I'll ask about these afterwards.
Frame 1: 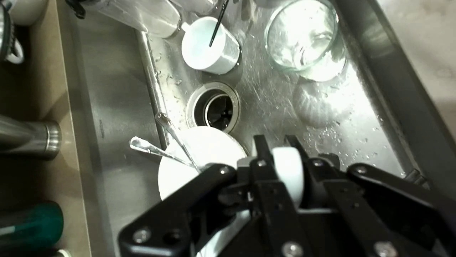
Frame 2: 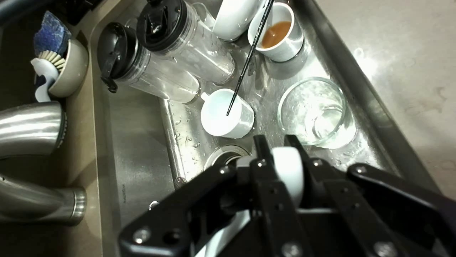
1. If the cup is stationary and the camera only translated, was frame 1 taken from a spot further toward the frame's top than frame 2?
no
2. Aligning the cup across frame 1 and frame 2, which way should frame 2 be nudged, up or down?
up
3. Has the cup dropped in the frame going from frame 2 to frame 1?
no
